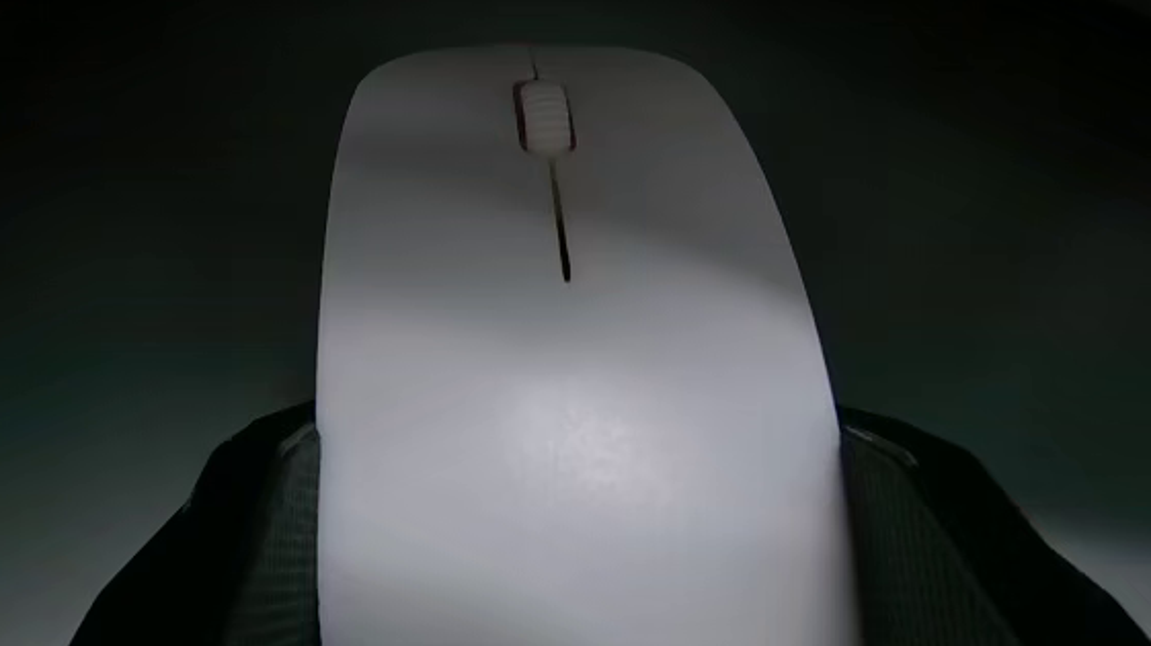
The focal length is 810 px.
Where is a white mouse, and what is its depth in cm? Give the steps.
Location: (587, 608)
Opposite edges: (323, 439), (838, 439)
Span in the image = 838 - 323 = 515 px
Real span: about 5.3 cm
Depth = focal length * real span / span in the image = 810 * 5.3 / 515 = 8.3 cm
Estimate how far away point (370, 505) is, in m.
0.079
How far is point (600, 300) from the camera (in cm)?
8.8
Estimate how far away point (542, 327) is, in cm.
8.6
